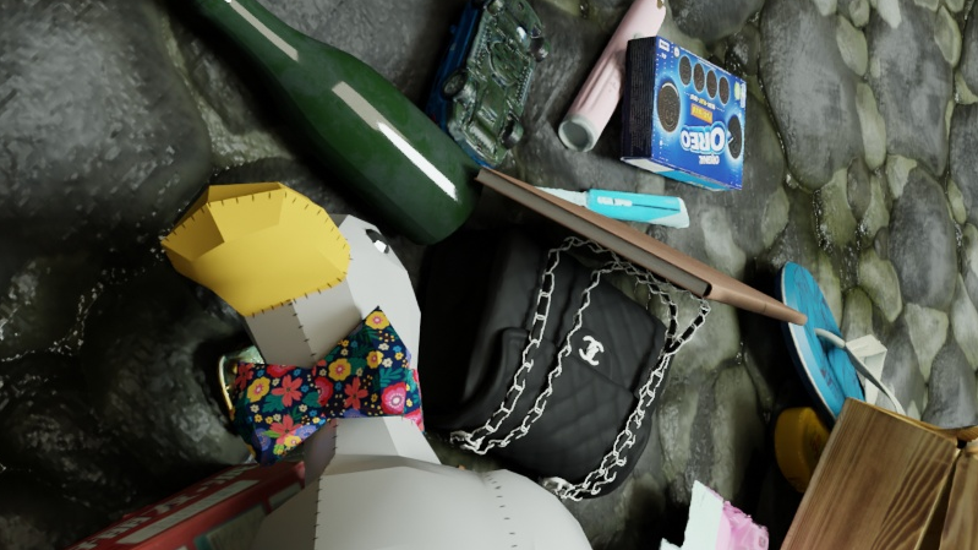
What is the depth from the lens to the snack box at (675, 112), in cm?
78.9
